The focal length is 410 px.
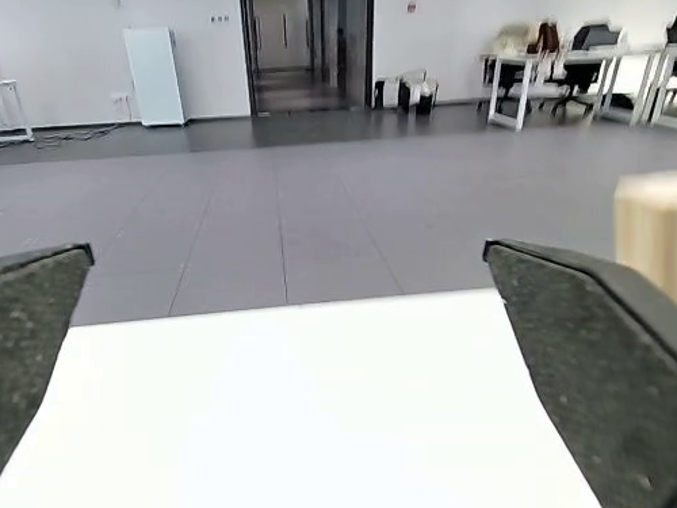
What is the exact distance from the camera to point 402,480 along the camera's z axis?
29.7cm

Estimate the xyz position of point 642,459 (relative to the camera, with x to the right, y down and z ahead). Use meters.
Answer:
(0.041, 0.028, 0.058)

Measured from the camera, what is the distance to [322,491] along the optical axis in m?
0.29

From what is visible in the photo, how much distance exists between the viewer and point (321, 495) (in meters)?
0.29

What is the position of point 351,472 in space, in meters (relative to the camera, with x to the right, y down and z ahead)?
(0.009, 0.158, 0.303)

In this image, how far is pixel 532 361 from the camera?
0.08 m

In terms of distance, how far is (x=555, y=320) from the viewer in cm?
7.6

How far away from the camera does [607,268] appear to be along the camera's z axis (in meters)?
0.07

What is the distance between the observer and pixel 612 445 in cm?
6.5

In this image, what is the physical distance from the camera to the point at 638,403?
0.06 meters

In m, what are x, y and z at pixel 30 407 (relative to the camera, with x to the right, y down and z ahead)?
(-0.058, 0.029, 0.075)

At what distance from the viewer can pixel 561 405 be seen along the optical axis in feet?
0.25
